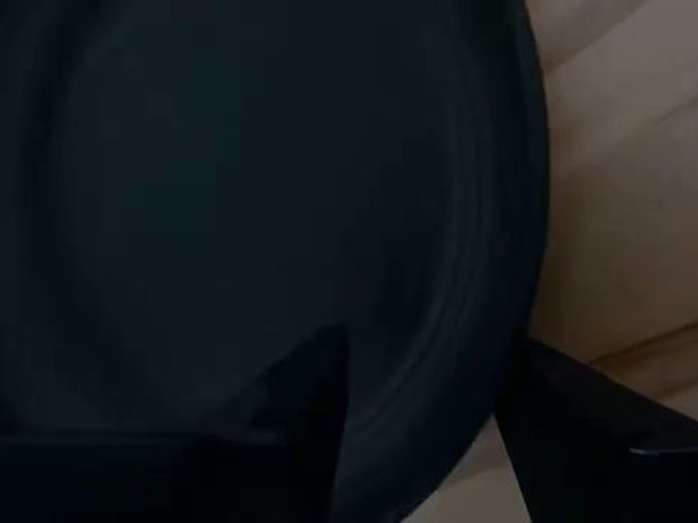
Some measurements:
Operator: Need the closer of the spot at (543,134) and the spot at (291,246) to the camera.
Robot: the spot at (543,134)
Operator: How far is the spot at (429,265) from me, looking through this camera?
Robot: 10.8 centimeters
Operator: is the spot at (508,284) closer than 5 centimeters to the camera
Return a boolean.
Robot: false
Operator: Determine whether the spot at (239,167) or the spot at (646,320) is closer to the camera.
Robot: the spot at (646,320)
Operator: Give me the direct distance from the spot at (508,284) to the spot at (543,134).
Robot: 3.1 centimeters
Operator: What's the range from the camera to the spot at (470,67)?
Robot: 10.0 centimeters
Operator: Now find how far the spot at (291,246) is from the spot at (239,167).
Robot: 2.7 centimeters
